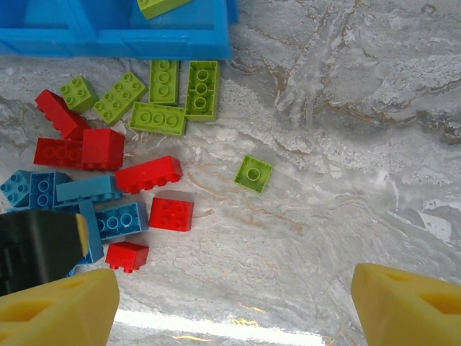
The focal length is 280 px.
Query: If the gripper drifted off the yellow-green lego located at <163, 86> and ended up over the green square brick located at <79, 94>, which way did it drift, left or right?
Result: left
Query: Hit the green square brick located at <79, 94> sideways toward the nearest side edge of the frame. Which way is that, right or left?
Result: left
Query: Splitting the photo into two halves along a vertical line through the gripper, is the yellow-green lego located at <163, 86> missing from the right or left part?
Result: right
